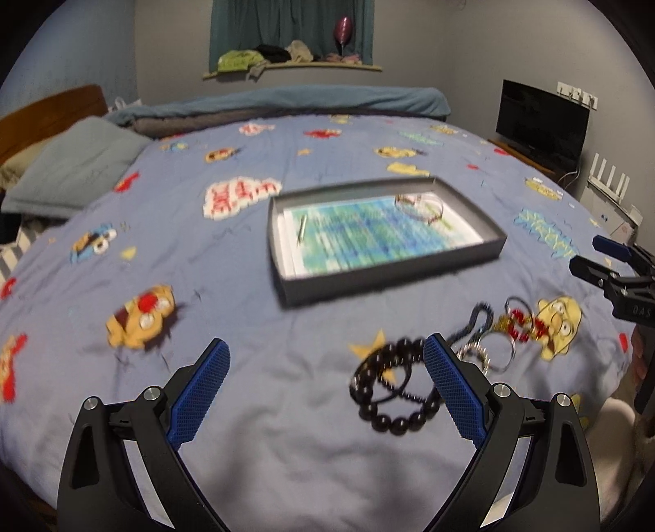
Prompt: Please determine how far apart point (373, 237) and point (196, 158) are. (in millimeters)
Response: 608 mm

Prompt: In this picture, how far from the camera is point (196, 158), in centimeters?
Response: 62.3 cm

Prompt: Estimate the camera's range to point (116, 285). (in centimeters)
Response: 26.4 cm

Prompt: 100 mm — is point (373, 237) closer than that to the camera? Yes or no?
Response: no

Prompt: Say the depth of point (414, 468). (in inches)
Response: 5.5 in

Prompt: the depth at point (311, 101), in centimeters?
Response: 101.4 cm

